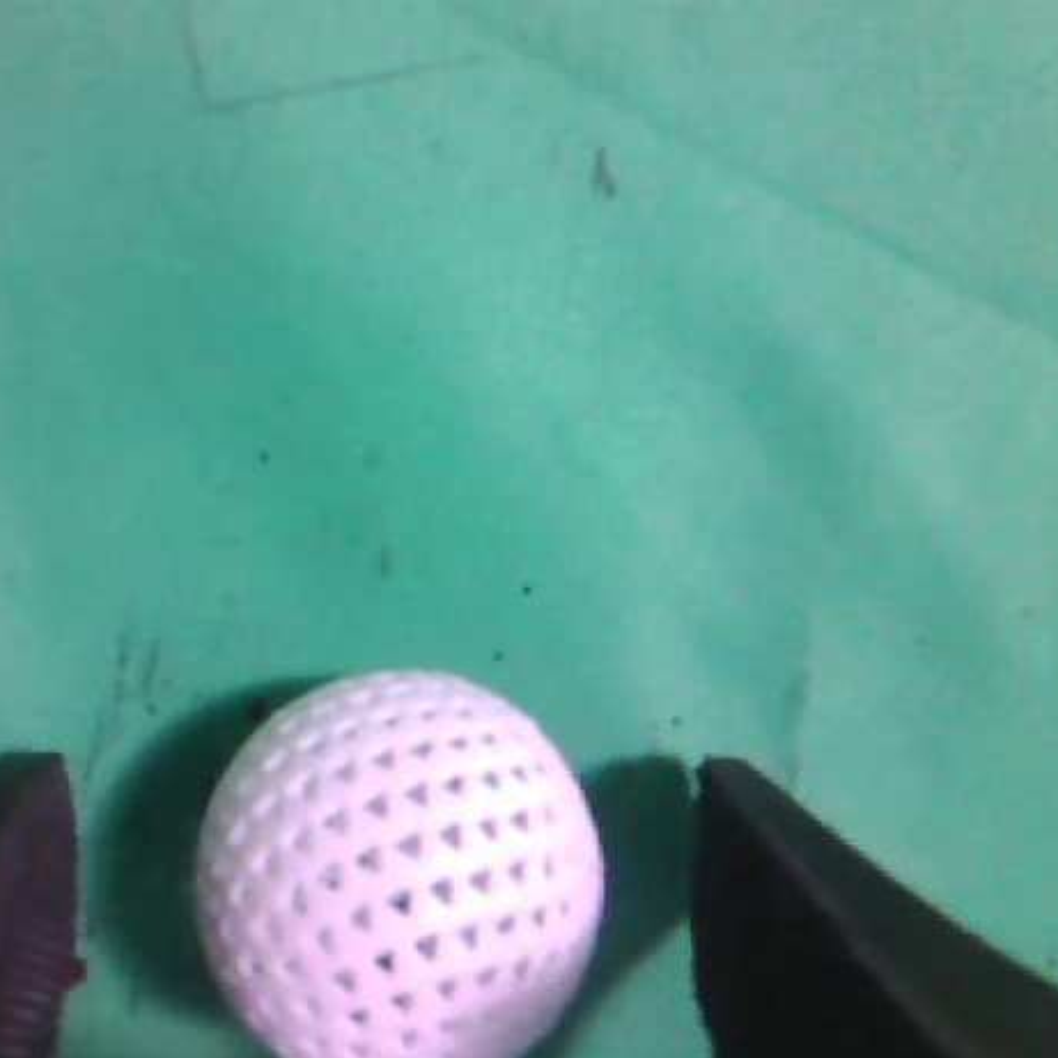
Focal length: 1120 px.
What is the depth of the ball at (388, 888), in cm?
11.0
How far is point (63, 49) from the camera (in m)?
0.12
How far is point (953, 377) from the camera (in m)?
0.13
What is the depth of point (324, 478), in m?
0.13
